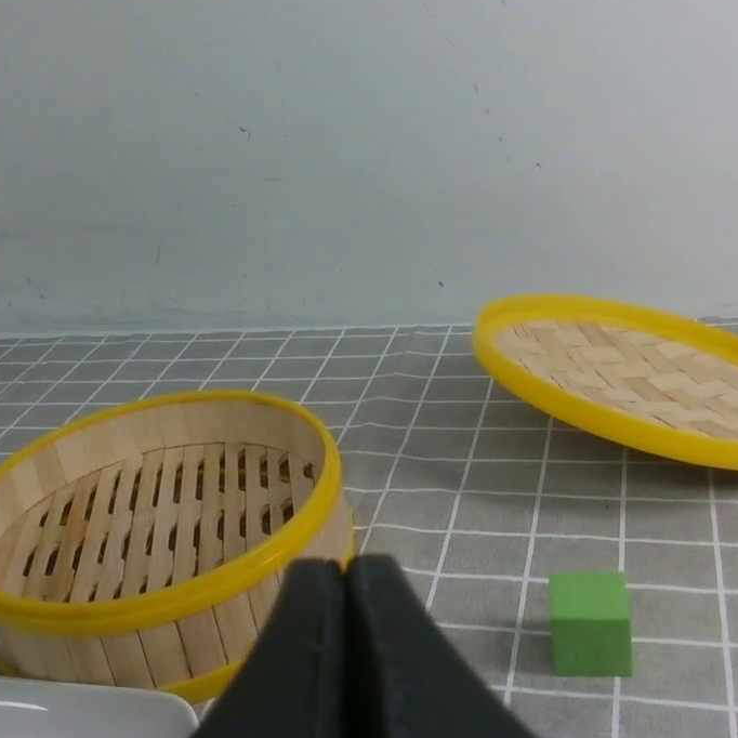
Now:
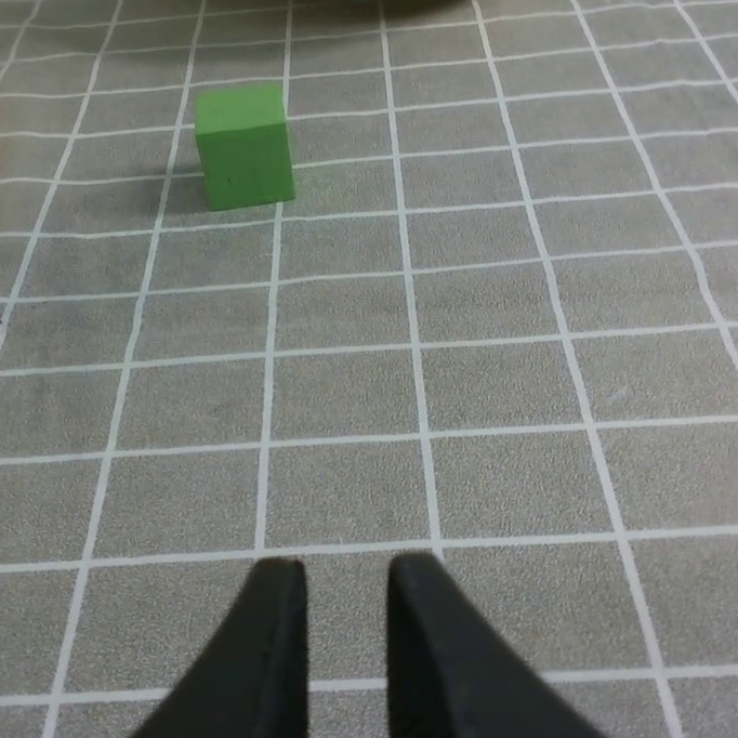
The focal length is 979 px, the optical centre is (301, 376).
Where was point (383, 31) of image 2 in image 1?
[712, 502]
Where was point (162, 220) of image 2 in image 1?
[513, 677]
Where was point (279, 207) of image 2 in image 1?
[617, 682]
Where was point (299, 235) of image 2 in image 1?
[635, 717]
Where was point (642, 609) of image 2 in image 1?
out of view
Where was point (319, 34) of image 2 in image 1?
[651, 495]
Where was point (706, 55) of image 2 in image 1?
out of view
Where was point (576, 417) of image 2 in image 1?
out of view
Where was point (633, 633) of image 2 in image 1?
out of view
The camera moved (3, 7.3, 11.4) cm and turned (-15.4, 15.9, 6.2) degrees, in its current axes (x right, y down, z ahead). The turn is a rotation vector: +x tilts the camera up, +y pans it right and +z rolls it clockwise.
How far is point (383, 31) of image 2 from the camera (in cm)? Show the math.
Match in image 1: (712, 502)
Lens distortion: small
Corrected for the turn = (712, 502) rotated by (15.4, -15.9, -6.2) degrees = (416, 208)
Shift in y = 208 - 31 = 177 px
Pixels from centre = 208 - 376 = -168 px
Depth = (focal length * move down - pixels from centre * move ahead) / shift = (979 * 7.3 - (-168) * 11.4) / 177 = (7146.7 - (-1915.2)) / 177 = 9061.9 / 177 = 51.2 cm
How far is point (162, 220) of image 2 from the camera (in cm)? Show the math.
Match in image 1: (513, 677)
Lens distortion: small
Corrected for the turn = (513, 677) rotated by (15.4, -15.9, -6.2) degrees = (249, 392)
Shift in y = 392 - 220 = 172 px
Pixels from centre = 392 - 376 = 16 px
Depth = (focal length * move down - pixels from centre * move ahead) / shift = (979 * 7.3 - 16 * 11.4) / 172 = (7146.7 - 182.4) / 172 = 6964.3 / 172 = 40.5 cm
